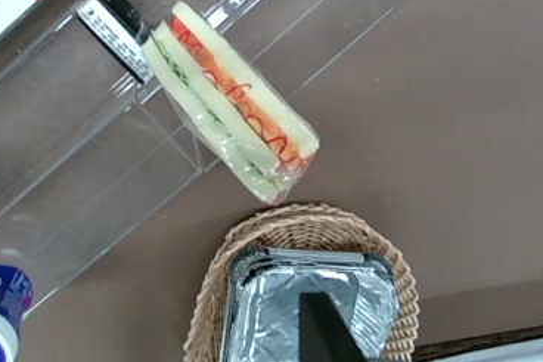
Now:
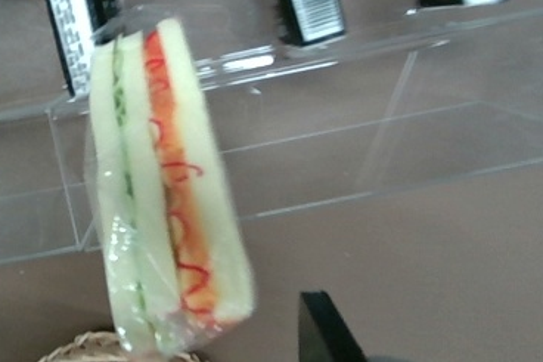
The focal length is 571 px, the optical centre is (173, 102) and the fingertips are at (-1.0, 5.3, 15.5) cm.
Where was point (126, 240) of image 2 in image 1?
[230, 145]
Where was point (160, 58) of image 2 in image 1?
[185, 31]
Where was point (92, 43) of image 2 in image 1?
[137, 45]
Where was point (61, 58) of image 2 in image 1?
[121, 64]
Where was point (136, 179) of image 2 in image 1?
[216, 110]
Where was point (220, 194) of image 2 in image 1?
[268, 91]
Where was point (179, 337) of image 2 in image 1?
[289, 177]
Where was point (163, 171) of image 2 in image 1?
[228, 97]
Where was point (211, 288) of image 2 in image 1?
[291, 143]
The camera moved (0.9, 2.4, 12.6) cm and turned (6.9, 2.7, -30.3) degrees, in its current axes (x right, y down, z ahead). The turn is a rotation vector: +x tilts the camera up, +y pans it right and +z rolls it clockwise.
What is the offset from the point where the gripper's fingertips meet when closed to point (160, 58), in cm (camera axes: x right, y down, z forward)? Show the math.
In image 1: (185, 31)
Lens distortion: small
Without the rotation = (185, 31) rotated by (-6.9, -2.7, 30.3) degrees = (176, 106)
Parallax in y = 106 − 58 = 48 px
Pixels from centre = 106 − 102 = 4 px
Depth = (focal length × move down − pixels from centre × move ahead) ÷ parallax = (571 × 2.4 − 4 × 12.6) ÷ 48 = (1370.4 − 50.4) ÷ 48 = 1320 ÷ 48 = 27.5 cm
Right of the camera = (x − centre x) × depth ÷ focal length = (160 − 173) × 27.5 ÷ 571 = -0.6 cm
Down from the camera = (y − centre y) × depth ÷ focal length = (58 − 102) × 27.5 ÷ 571 = -2.1 cm
From the fingertips = (right, down, depth) − fingertips = (-0.6, -2.1, 27.5) − (-1.0, 5.3, 15.5) = (0.4, -7.4, 12.0) cm
Between the fingers? no
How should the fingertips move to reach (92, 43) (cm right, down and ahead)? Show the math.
In image 1: (137, 45)
Lens distortion: small
Without the rotation = (137, 45) rotated by (-6.9, -2.7, 30.3) degrees = (127, 93)
Parallax in y = 93 − 43 = 50 px
Pixels from centre = 93 − 102 = -9 px
Depth = (focal length × move down − pixels from centre × move ahead) ÷ parallax = (571 × 2.4 − (-9) × 12.6) ÷ 50 = (1370.4 − (-113.4)) ÷ 50 = 1483.8 ÷ 50 = 29.7 cm
Right of the camera = (x − centre x) × depth ÷ focal length = (92 − 173) × 29.7 ÷ 571 = -4.2 cm
Down from the camera = (y − centre y) × depth ÷ focal length = (43 − 102) × 29.7 ÷ 571 = -3.1 cm
From the fingertips = (right, down, depth) − fingertips = (-4.2, -3.1, 29.7) − (-1.0, 5.3, 15.5) = (-3.2, -8.4, 14.2) cm
Between the fingers? no
